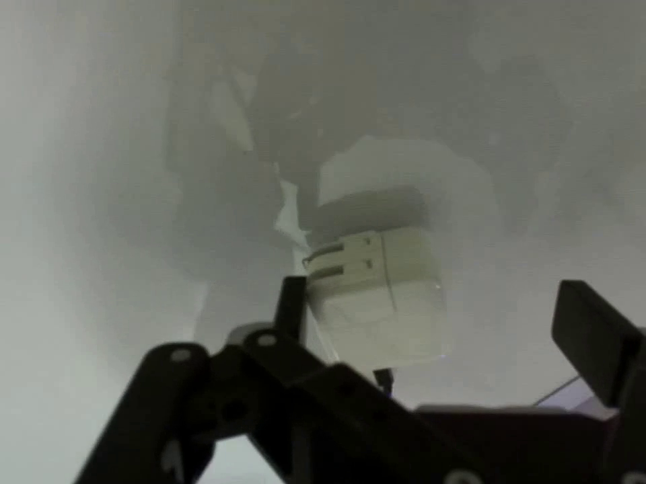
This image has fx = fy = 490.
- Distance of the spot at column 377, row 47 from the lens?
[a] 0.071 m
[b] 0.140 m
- b
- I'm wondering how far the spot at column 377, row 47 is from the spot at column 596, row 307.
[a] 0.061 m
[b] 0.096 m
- b
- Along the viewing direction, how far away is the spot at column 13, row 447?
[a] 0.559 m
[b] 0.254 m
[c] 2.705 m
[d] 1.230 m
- b
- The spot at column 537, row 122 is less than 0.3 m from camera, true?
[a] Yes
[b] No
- a
